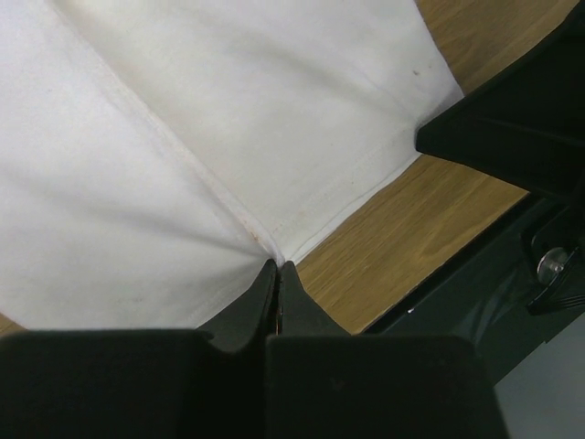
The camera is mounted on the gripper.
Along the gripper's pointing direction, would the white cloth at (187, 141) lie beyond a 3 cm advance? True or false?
True.

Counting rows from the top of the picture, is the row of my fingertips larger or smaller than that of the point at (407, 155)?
Larger.

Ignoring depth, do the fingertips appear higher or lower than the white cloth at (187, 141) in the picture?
Lower.

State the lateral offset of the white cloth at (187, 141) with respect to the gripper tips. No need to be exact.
Left by 4 cm.

